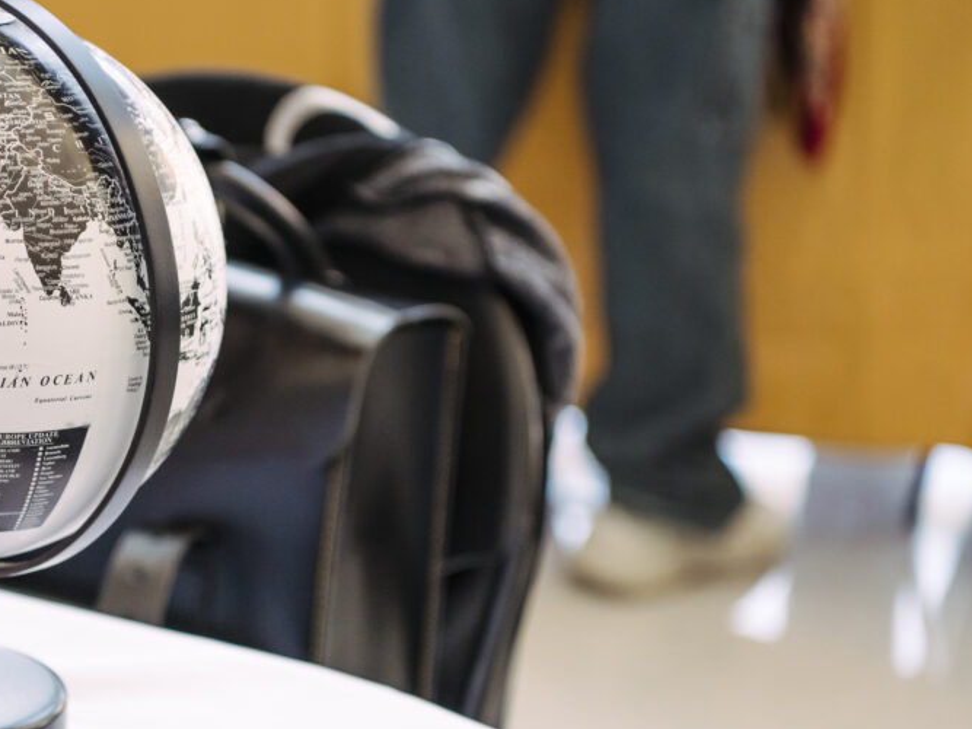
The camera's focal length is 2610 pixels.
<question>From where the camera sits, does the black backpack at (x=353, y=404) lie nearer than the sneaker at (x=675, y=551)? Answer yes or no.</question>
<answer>yes</answer>
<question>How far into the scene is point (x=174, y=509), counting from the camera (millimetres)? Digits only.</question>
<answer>1399</answer>
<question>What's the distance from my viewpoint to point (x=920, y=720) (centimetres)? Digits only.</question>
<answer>236.8</answer>
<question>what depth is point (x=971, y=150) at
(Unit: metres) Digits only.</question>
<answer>2.566</answer>
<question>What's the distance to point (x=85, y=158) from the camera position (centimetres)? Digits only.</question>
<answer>92.9</answer>
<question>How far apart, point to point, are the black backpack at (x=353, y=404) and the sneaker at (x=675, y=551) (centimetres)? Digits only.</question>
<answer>147.5</answer>
